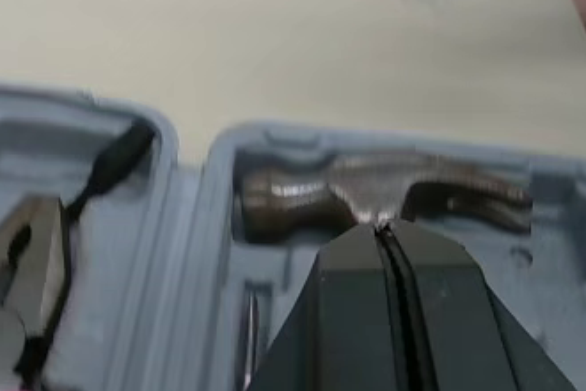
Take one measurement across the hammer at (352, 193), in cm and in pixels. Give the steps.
True size: about 8.0 cm
Opposite edges: (242, 197), (524, 189)
Apparent size = sqrt((524 - 242)^2 + (197 - 189)^2) = 282 px
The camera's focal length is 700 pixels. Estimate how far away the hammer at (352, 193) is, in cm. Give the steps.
Depth = focal length * true size / apparent size = 700 * 8.0 / 282 = 19.9 cm
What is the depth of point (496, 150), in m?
0.204
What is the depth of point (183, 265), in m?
0.167
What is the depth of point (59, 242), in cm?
16.7
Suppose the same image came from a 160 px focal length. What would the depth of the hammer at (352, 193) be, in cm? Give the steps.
Depth = focal length * true size / apparent size = 160 * 8.0 / 282 = 4.5 cm
